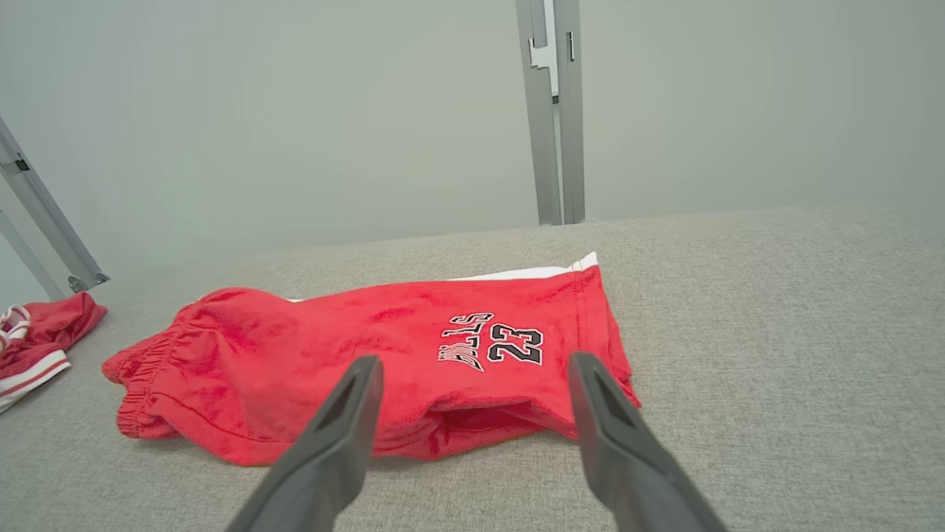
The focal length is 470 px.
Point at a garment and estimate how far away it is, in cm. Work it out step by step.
Location: (230, 378)
Opposite edges: (127, 392), (621, 346)
Size in the image = √((621 − 127)² + (392 − 346)²) = 496 px
True size ≈ 29.9 cm
Distance from the camera = focal length × true size / size in the image = 470 × 29.9 / 496 = 28.3 cm
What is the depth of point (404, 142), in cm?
74.0
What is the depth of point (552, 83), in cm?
65.6
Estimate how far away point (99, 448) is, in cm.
29.8
